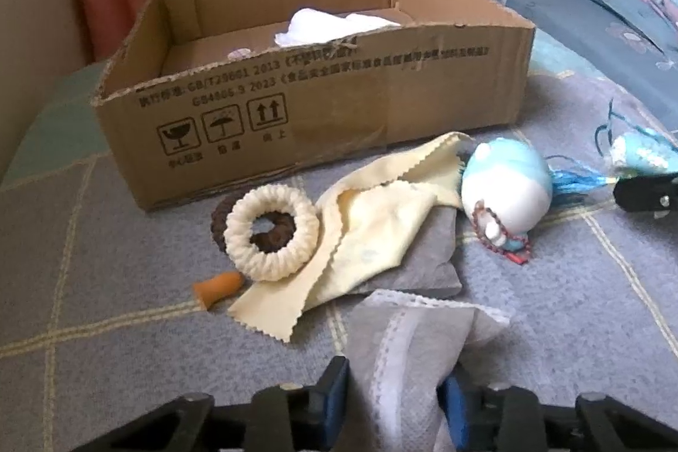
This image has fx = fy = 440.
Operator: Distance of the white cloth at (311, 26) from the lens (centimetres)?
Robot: roughly 32.6 centimetres
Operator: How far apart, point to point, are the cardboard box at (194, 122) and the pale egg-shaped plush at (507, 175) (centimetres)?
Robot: roughly 15.7 centimetres
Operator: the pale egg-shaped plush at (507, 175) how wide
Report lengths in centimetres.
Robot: roughly 4.5 centimetres
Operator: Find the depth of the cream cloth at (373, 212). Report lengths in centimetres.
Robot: roughly 19.8 centimetres
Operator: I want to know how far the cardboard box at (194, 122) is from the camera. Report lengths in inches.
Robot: roughly 7.8 inches
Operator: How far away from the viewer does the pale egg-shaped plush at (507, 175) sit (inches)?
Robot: roughly 7.7 inches
